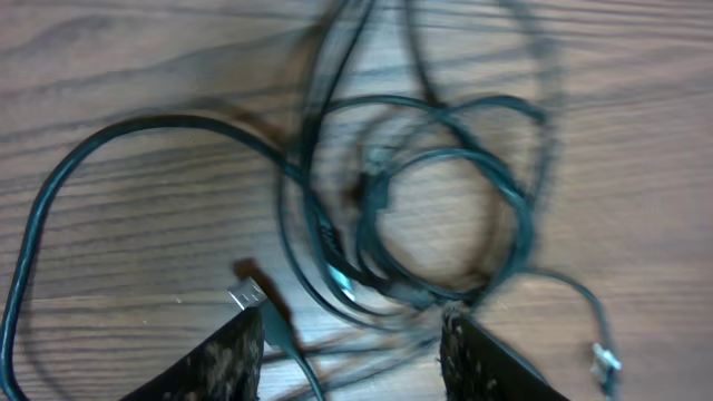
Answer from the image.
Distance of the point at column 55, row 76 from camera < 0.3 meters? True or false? True
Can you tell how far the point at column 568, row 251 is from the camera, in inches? 7.8
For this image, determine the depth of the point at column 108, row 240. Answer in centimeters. 16.0
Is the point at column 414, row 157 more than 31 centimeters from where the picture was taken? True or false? False
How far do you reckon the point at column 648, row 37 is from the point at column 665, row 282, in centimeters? 14.3
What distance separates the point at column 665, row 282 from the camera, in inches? 8.5
